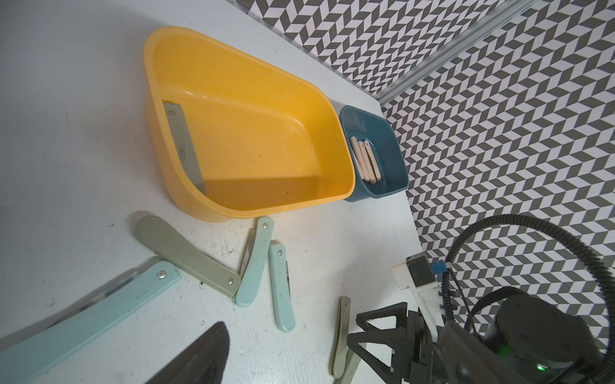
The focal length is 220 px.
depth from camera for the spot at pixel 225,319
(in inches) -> 8.6 inches
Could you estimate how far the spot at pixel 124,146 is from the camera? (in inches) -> 7.6 inches
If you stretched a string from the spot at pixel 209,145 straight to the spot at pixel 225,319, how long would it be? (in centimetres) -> 17.9 centimetres
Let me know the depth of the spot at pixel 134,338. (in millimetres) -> 166 millimetres
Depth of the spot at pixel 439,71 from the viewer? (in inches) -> 25.7 inches
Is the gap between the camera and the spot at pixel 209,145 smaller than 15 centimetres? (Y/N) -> N
